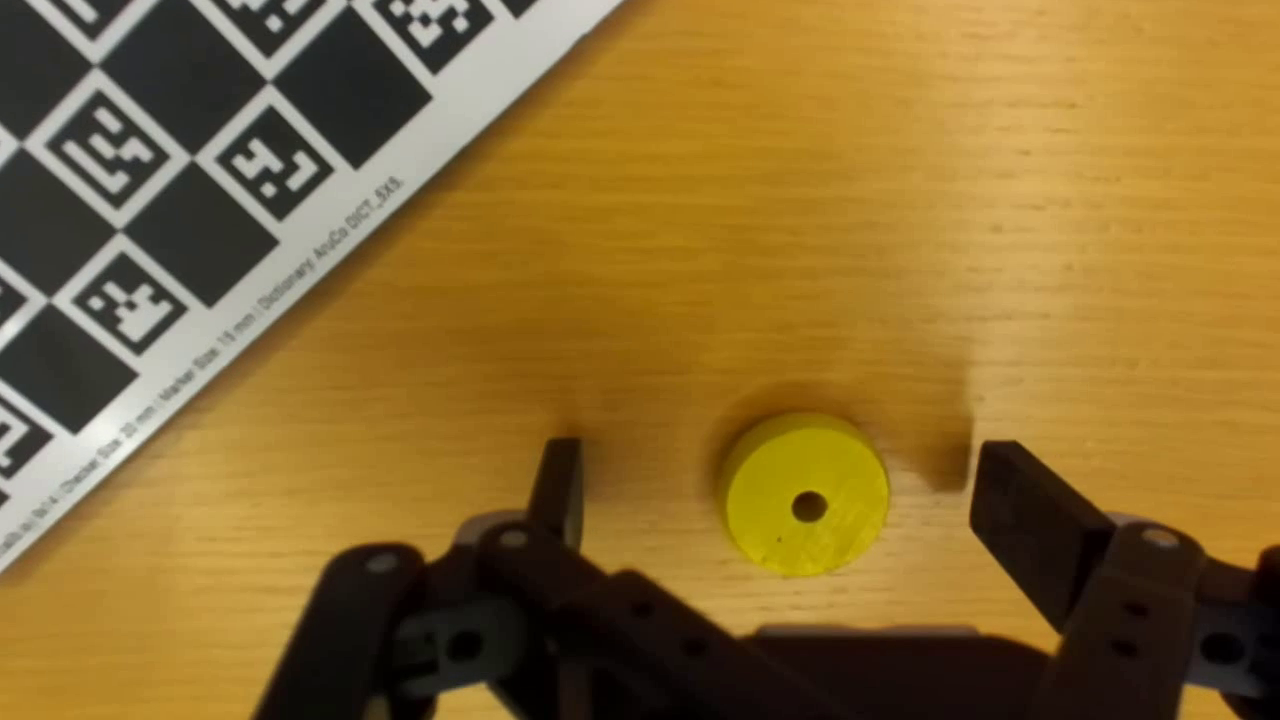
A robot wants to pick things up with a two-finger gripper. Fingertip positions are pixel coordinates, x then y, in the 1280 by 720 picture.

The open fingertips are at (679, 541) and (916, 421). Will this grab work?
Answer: Yes

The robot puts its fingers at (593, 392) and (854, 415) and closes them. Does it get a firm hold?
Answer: No

